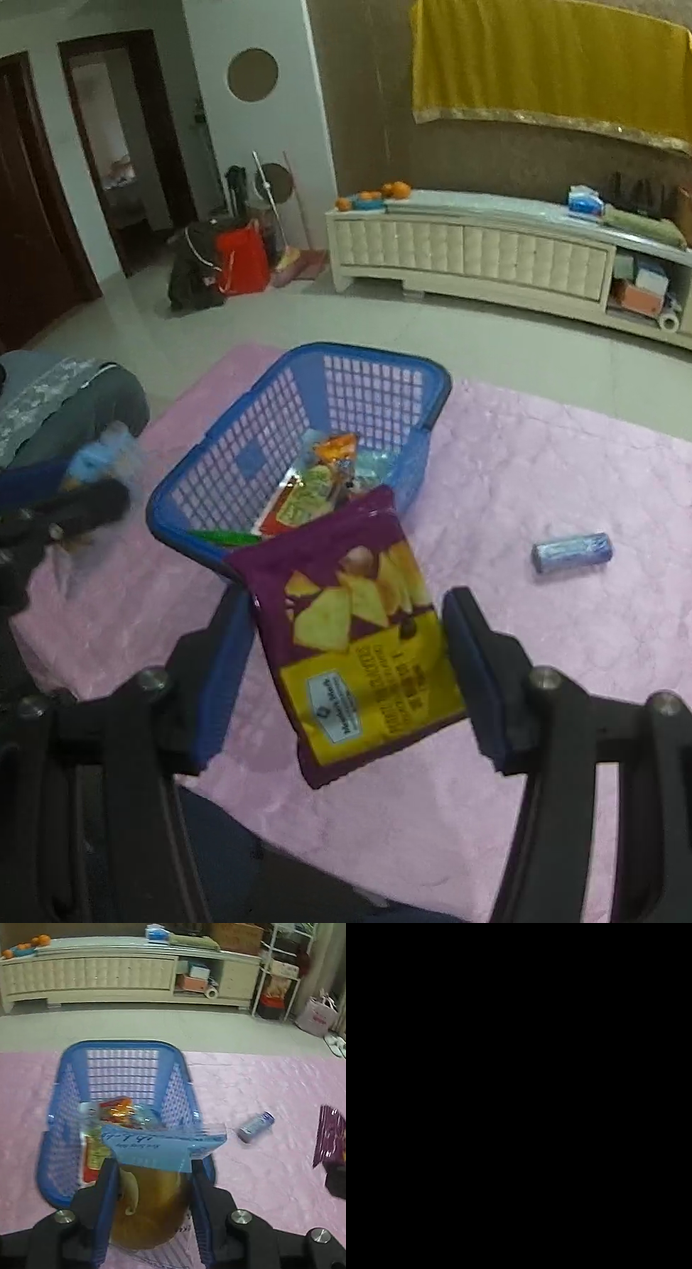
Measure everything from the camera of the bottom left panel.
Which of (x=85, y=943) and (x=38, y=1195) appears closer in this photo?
(x=38, y=1195)

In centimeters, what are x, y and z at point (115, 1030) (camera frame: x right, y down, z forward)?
(-31.3, -36.3, 143.2)

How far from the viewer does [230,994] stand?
5.656ft

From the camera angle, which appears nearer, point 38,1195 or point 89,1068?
point 38,1195

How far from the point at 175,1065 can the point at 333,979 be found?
1.935 metres

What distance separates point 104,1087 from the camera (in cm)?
43.8

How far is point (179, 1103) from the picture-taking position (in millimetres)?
378

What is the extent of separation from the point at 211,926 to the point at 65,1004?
1130mm

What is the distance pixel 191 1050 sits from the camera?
1.396 metres

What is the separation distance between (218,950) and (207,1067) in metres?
1.250

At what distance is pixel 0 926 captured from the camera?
1315 millimetres

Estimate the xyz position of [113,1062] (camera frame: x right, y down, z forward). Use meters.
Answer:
(-0.094, -0.053, 0.413)

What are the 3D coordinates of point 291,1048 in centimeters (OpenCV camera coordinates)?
(75.8, -29.7, 158.4)

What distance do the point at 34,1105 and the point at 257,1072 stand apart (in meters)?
0.486

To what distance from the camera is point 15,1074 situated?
49.4cm

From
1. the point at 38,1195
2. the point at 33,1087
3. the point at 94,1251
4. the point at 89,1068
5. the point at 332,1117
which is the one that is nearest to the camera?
the point at 94,1251

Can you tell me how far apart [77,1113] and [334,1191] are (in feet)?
1.182

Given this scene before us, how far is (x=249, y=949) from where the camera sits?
155.3cm

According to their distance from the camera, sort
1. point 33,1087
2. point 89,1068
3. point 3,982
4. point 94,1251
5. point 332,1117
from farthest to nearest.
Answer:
point 3,982 → point 33,1087 → point 89,1068 → point 332,1117 → point 94,1251

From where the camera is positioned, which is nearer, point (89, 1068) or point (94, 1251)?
point (94, 1251)

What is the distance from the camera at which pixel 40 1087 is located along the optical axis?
47.9 centimetres

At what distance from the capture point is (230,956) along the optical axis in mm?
1517

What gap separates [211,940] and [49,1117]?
1643mm
